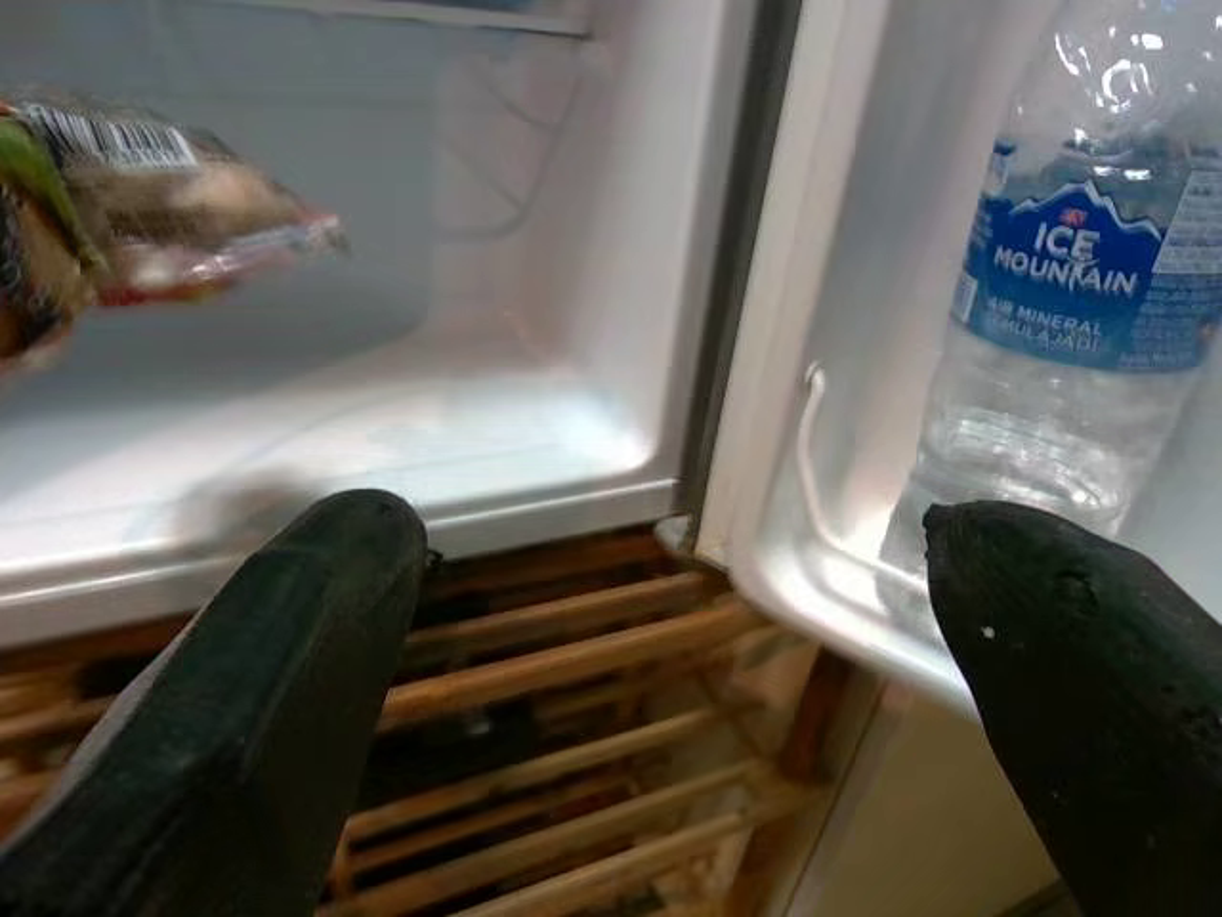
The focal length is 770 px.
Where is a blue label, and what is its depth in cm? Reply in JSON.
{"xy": [1075, 285], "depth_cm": 17.0}
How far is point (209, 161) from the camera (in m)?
0.189
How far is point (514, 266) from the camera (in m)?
0.482
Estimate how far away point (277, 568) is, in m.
0.072
